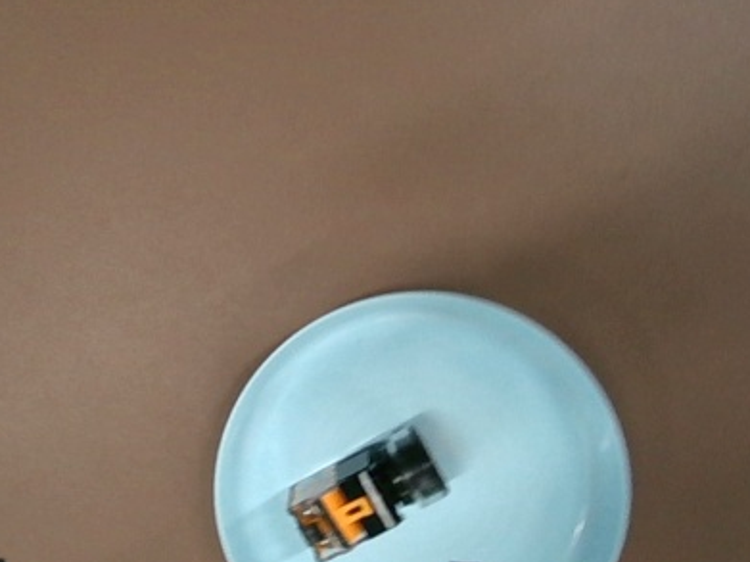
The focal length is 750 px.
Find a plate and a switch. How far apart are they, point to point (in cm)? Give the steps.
Plate: at (509, 411), depth ≈ 33.9 cm
Switch: at (365, 497), depth ≈ 31.9 cm
Difference in the image plane ≈ 7.7 cm
Depth difference = 33.9 - 31.9 = 2.0 cm
Straight-line distance = sqrt(difference in the image plane^2 + depth difference^2) = sqrt(7.7^2 + 2.0^2) = 8.0 cm
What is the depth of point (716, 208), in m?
0.33
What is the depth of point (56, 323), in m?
0.36
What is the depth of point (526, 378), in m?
0.34
